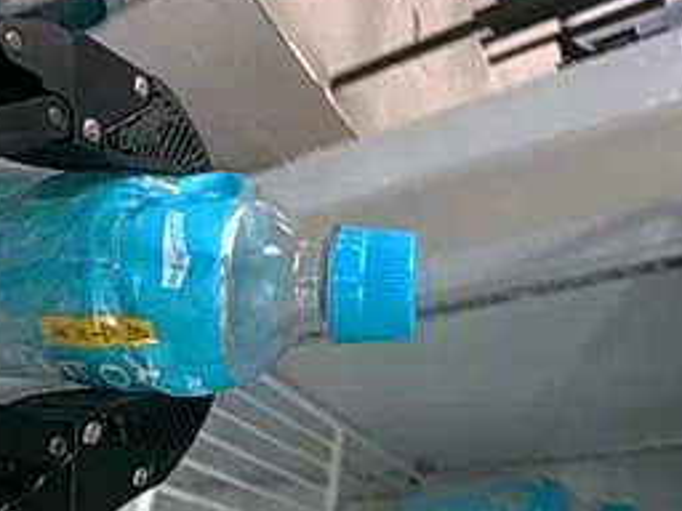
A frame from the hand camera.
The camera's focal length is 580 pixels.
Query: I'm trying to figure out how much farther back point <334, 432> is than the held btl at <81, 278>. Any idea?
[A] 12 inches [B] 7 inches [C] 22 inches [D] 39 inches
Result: A
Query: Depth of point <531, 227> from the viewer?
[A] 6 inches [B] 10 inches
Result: B
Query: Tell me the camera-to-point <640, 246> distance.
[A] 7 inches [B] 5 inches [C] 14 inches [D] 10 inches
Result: D
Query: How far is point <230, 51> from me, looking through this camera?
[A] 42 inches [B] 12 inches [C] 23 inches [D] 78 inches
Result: A
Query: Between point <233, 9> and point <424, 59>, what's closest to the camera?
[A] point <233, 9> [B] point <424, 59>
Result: A
